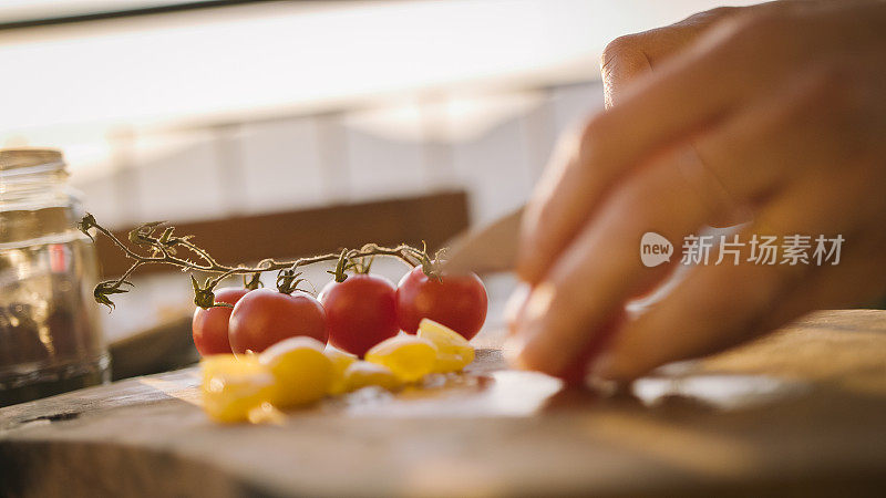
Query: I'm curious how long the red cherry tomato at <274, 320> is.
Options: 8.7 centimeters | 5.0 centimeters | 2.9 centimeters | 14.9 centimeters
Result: 2.9 centimeters
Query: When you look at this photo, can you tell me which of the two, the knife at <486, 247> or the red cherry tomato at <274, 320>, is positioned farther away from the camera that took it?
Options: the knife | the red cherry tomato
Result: the red cherry tomato
